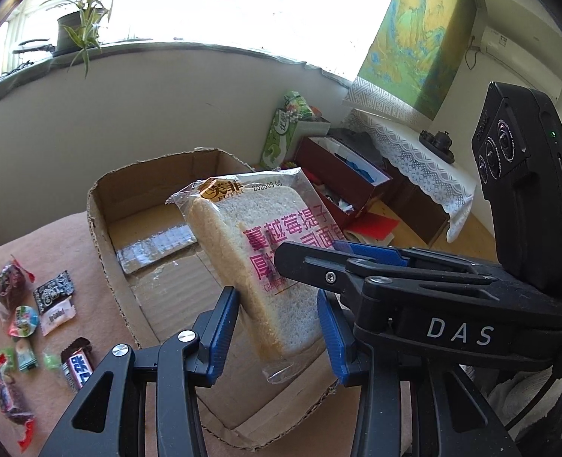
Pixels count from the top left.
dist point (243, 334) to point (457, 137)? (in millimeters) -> ~2274 millimeters.
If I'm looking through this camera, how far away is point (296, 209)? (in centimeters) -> ~14.5 centimeters.
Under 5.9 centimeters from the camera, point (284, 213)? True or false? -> False.
